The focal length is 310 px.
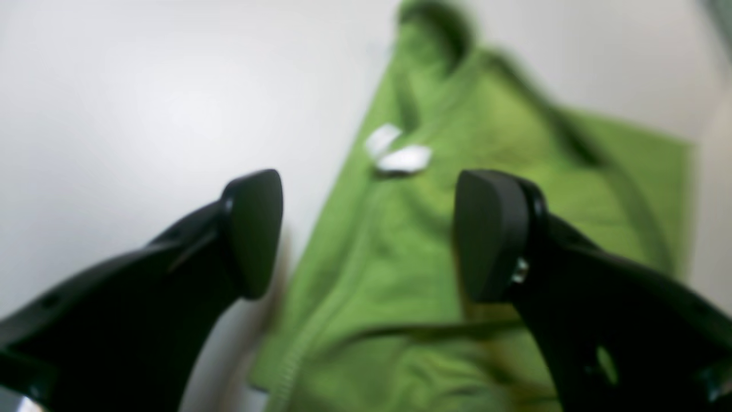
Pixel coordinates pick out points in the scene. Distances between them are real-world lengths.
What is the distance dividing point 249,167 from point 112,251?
0.061 meters

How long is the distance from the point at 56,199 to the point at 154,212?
0.033 meters

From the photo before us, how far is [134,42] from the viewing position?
0.448 ft

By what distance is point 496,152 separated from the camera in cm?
19.1

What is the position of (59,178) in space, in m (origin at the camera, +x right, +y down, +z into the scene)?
(-0.121, -0.012, 0.118)

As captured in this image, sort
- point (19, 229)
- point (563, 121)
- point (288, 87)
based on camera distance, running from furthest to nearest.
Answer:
point (563, 121) → point (288, 87) → point (19, 229)

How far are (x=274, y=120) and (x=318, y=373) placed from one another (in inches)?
4.59

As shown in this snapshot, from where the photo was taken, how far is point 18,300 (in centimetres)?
10.7

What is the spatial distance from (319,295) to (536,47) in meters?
0.227

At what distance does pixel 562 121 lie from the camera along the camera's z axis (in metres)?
0.217

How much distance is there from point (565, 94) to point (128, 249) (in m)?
0.277

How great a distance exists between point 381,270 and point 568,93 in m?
0.195

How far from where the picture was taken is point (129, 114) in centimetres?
13.0

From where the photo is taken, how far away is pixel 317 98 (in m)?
0.160

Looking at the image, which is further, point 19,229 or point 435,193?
point 435,193

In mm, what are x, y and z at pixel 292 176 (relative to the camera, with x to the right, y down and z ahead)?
(-38, -16, 148)

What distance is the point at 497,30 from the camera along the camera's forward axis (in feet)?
0.700

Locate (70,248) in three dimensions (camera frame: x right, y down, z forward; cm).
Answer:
(-11.4, 1.5, 11.5)

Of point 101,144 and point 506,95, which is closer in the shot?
point 101,144

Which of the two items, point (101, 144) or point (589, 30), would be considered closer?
point (101, 144)

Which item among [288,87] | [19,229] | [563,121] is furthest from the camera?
[563,121]

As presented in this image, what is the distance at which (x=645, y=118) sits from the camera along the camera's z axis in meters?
0.251

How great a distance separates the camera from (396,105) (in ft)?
0.569
